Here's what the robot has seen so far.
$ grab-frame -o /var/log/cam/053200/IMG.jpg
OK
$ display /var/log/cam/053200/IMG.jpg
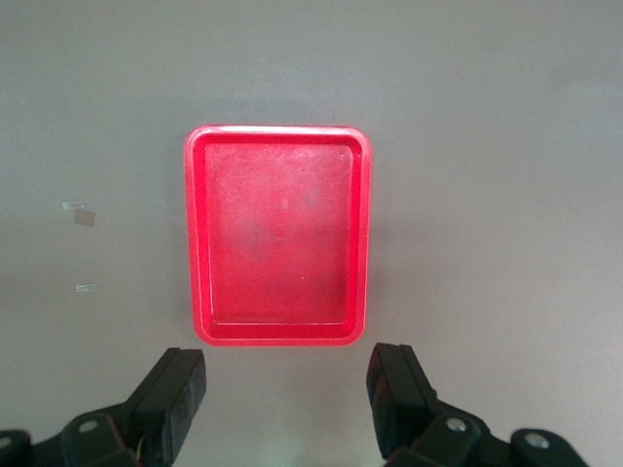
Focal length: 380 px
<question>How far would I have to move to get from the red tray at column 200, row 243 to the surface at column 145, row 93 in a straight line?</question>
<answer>22.8 cm</answer>
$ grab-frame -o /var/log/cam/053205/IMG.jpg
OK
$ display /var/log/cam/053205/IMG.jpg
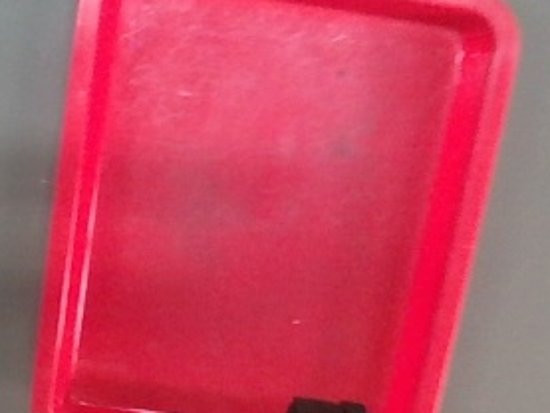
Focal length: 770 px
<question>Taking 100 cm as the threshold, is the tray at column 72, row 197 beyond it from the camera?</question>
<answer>no</answer>
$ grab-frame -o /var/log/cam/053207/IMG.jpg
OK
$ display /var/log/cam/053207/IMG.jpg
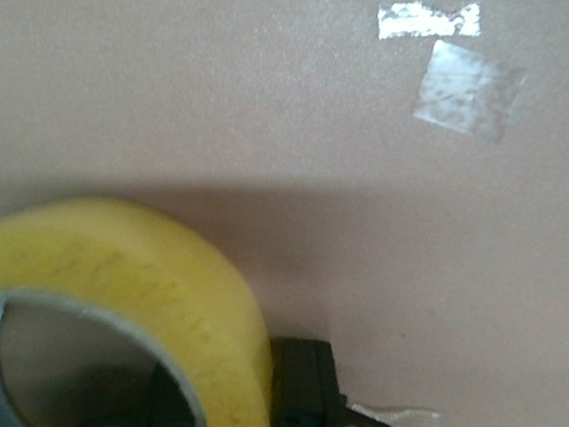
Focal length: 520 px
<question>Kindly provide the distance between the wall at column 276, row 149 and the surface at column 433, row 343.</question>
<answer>8.1 cm</answer>
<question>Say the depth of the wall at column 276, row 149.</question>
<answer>16.0 cm</answer>
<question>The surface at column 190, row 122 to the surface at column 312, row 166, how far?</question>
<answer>4.0 cm</answer>
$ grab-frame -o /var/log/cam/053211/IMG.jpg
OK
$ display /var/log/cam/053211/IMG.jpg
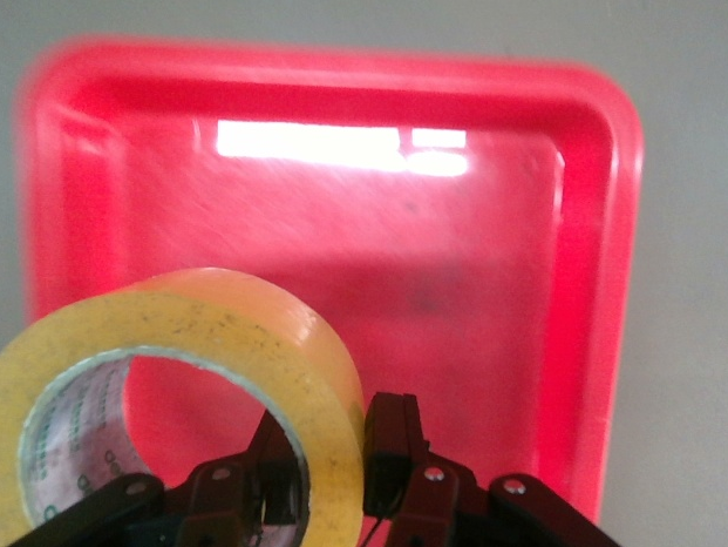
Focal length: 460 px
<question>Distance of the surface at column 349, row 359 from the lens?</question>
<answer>14.8 cm</answer>
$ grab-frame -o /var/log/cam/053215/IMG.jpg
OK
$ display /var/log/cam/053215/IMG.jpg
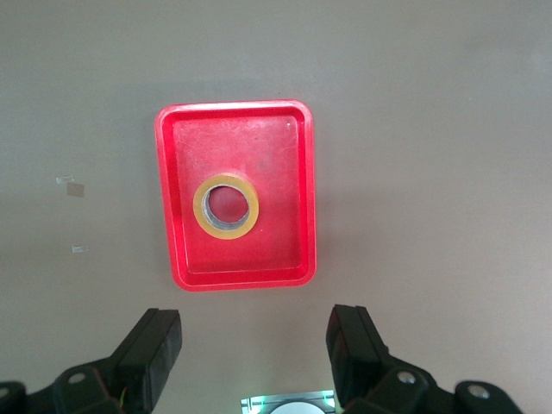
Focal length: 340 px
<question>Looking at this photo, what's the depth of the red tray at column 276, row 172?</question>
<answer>60.4 cm</answer>
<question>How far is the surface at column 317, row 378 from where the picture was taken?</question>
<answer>69.5 cm</answer>
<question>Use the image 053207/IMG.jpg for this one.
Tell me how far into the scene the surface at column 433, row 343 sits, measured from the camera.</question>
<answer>16.9 cm</answer>
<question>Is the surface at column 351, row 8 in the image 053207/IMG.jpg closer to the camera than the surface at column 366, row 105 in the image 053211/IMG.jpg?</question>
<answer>yes</answer>
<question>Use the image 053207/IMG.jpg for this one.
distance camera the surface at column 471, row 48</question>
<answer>15.5 cm</answer>
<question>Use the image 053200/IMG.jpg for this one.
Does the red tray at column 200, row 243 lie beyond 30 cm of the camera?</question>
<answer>yes</answer>
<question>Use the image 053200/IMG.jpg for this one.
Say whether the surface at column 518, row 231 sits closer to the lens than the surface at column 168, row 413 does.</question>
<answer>no</answer>
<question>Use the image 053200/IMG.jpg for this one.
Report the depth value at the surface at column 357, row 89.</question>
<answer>54.3 cm</answer>
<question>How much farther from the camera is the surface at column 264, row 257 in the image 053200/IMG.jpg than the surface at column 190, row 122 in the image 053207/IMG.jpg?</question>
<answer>42.8 cm</answer>
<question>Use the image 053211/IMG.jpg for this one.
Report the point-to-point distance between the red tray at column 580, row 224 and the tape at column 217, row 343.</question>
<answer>17.4 cm</answer>
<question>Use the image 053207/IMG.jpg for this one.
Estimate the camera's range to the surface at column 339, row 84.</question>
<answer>15.7 cm</answer>
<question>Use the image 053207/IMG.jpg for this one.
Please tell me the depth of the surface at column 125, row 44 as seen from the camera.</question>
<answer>15.5 cm</answer>
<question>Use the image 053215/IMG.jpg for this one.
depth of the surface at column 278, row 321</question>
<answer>66.5 cm</answer>
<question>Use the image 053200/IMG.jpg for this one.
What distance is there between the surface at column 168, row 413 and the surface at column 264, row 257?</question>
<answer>42.1 cm</answer>
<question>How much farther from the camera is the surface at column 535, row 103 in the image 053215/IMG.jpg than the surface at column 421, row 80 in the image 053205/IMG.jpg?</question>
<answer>8.7 cm</answer>
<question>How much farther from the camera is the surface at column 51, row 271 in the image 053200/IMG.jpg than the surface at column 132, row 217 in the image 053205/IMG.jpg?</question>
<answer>9.1 cm</answer>
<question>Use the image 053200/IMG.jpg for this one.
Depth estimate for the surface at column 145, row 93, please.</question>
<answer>53.6 cm</answer>
